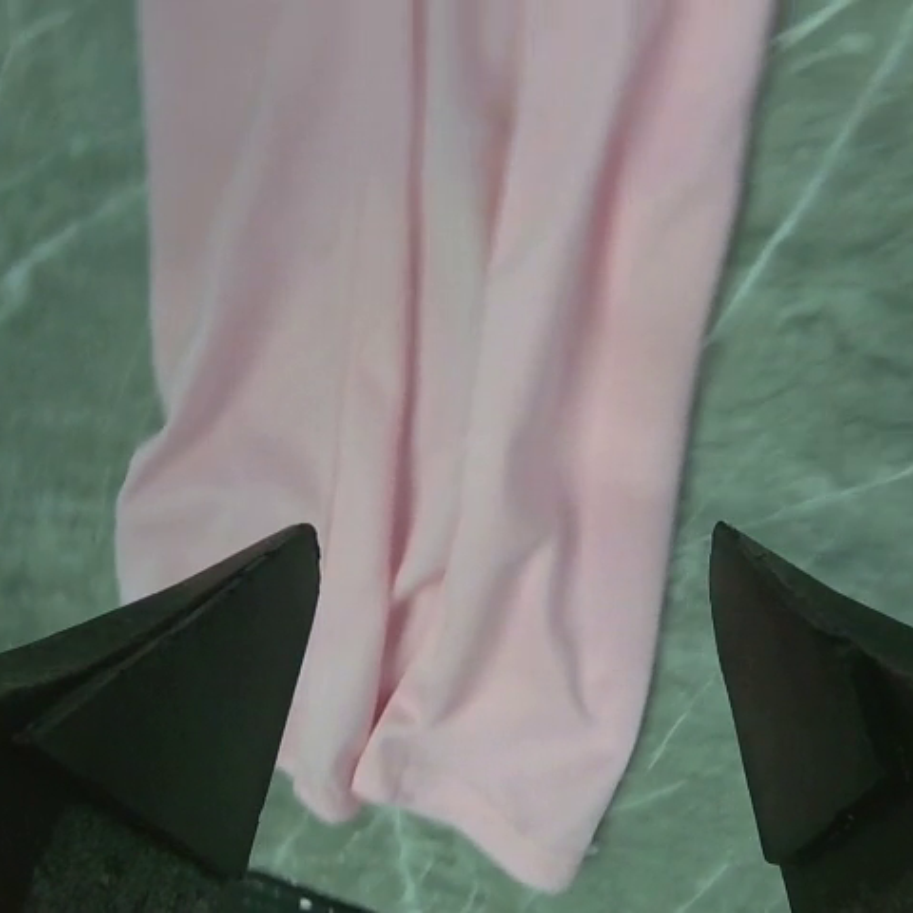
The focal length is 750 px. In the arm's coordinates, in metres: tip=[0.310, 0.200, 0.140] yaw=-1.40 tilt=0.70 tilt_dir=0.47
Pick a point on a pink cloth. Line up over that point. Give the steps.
Pink cloth: pixel (442, 217)
Spot straight below the gripper: (613, 429)
Error right in the picture ≈ -0.062 m
Error up in the picture ≈ 0.076 m
Picture right, in the arm's axes = (cos(yaw), sin(yaw)) = (cos(-1.40), sin(-1.40)) = (0.170, -0.985)
Picture up, in the arm's axes = (-sin(yaw), cos(yaw)) = (0.985, 0.170)
Move = error right × picture right + error up × picture up = -0.062 × (0.170, -0.985) + 0.076 × (0.985, 0.170) = (0.064, 0.074) m
Goal = tip + move = (0.310, 0.200) + (0.064, 0.074) = (0.374, 0.274) m
Length of the move = √(0.064² + 0.074²) = 0.098 m
Already lined up (within 0.02 m)? 0.098 ≥ 0.02, so no
